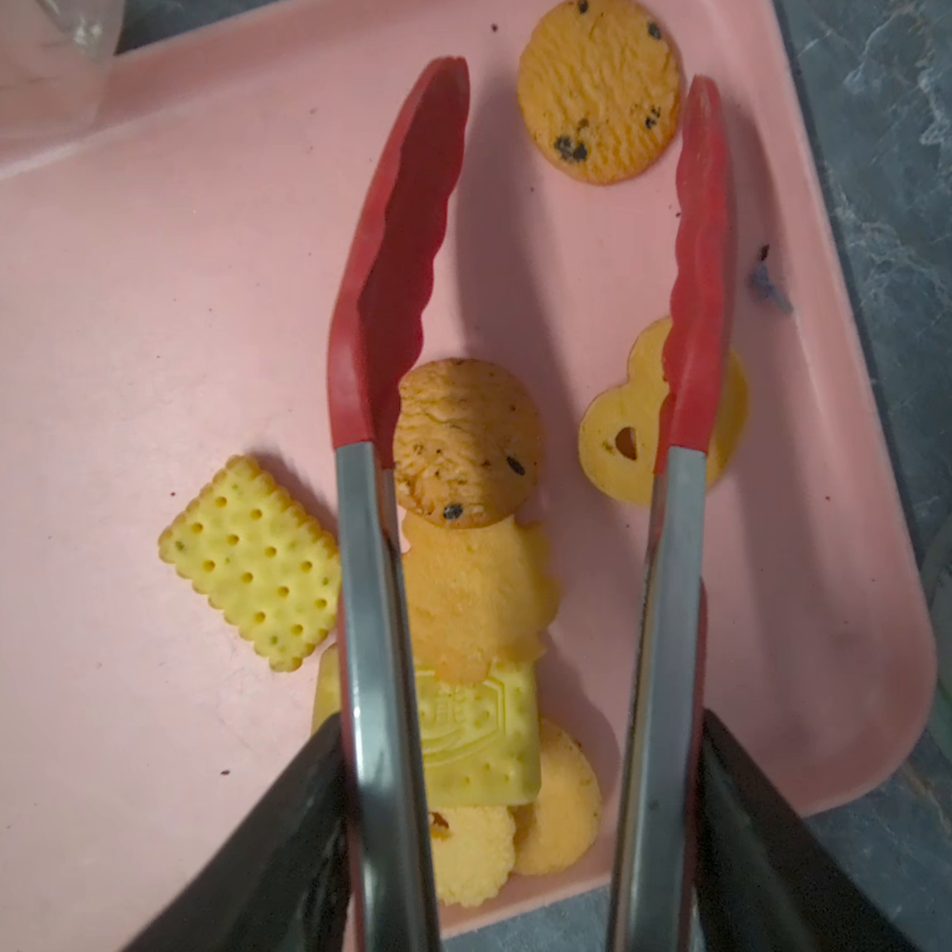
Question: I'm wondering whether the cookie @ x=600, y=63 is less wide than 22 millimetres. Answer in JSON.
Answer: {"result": false}

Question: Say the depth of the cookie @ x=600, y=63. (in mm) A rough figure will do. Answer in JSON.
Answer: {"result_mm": 140}

